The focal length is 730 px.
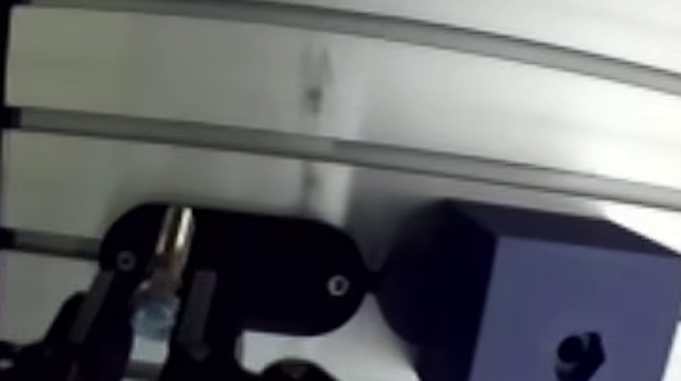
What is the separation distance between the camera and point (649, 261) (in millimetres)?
223

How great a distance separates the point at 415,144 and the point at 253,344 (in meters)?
0.103

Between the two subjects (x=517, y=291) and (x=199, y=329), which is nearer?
(x=199, y=329)

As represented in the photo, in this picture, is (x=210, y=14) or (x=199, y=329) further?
(x=210, y=14)

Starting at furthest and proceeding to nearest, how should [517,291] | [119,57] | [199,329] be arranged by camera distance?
[119,57] > [517,291] > [199,329]

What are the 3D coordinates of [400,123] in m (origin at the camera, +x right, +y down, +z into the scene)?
(0.023, -0.026, 0.280)

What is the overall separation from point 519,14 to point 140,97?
152 mm

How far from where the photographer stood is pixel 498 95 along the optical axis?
28.1 cm

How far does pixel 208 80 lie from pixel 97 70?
0.044 metres

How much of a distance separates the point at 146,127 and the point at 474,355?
0.498ft

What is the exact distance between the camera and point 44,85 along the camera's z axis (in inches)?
10.41

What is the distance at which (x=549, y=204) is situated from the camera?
292 mm

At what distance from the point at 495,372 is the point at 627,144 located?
0.125 m

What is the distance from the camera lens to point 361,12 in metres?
0.272

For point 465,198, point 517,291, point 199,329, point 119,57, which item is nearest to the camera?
point 199,329

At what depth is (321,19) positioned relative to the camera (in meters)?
0.277

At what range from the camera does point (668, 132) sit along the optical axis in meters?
0.290

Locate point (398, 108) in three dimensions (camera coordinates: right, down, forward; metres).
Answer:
(0.023, -0.032, 0.279)

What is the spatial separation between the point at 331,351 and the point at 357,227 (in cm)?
5.3

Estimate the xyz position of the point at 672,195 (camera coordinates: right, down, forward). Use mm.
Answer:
(149, 1, 300)

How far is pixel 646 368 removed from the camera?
0.229 m

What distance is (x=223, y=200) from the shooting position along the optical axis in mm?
278

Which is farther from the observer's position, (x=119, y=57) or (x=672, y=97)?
(x=672, y=97)
